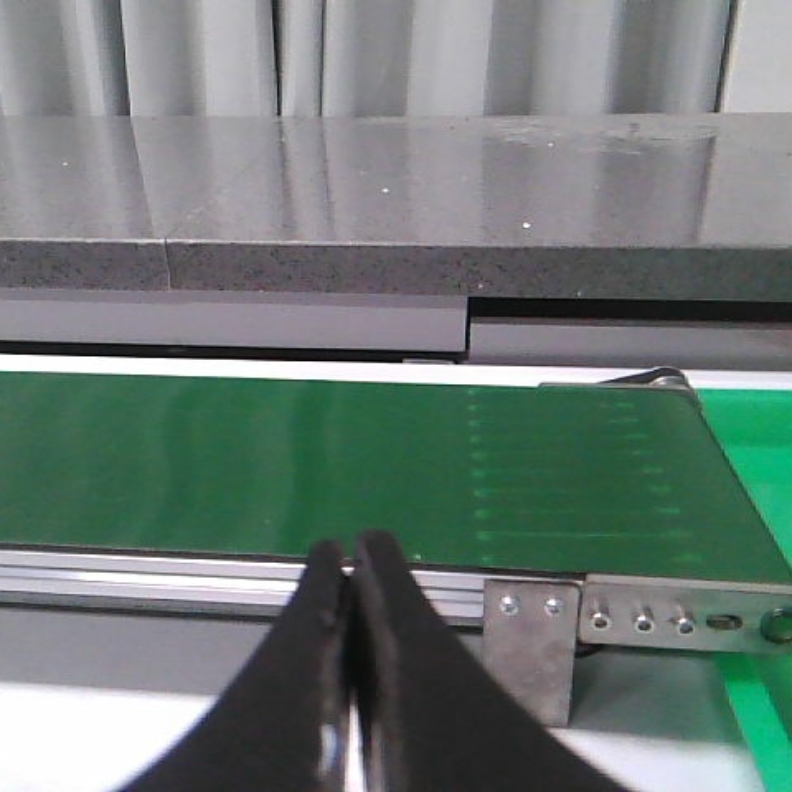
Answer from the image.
Prompt: Please find the distance between the metal end bracket at 647,619 and the gripper's fingertips. [mm] Return JSON.
Response: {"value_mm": 201}

